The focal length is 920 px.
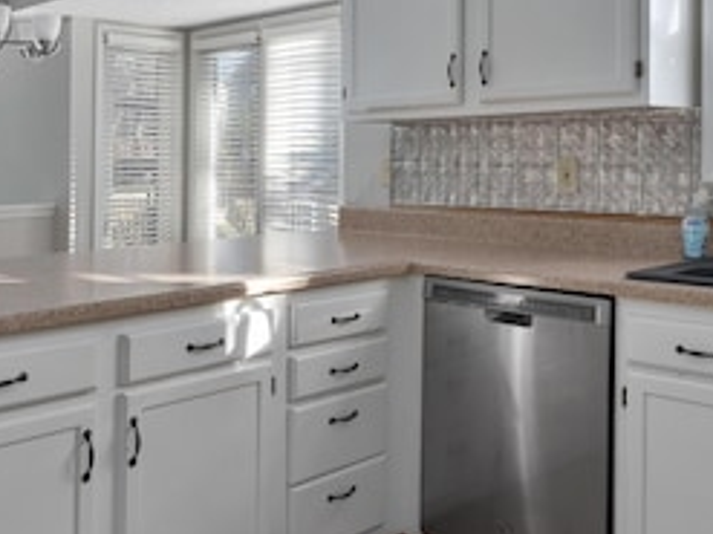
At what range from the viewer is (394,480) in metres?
2.96

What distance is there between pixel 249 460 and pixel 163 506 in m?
0.29

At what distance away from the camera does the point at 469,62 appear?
9.97ft

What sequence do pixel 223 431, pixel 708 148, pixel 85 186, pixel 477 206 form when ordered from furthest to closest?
pixel 85 186, pixel 477 206, pixel 708 148, pixel 223 431

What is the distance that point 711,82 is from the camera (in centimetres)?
283

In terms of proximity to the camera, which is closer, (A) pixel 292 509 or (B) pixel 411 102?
(A) pixel 292 509

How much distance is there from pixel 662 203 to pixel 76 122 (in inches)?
145

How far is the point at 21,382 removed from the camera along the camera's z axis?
6.20ft

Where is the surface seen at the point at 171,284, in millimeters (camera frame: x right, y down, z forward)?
(-454, 38, 2247)

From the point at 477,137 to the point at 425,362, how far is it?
1054mm

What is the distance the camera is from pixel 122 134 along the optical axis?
5645mm

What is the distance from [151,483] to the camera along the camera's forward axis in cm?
219

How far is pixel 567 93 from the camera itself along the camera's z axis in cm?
279

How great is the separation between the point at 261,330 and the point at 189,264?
1.17 ft

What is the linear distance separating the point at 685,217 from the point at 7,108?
4713 mm

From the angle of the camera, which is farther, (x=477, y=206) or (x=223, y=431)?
(x=477, y=206)

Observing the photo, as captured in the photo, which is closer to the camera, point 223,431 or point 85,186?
point 223,431

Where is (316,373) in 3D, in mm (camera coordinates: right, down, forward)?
(-119, 295, 2642)

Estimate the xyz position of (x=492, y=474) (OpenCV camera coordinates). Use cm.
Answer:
(38, 58, 270)

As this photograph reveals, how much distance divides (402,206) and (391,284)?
3.18 ft

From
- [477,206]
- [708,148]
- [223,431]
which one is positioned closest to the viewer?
[223,431]

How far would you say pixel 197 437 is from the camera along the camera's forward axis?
2.30m

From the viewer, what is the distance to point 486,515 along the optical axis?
273 cm
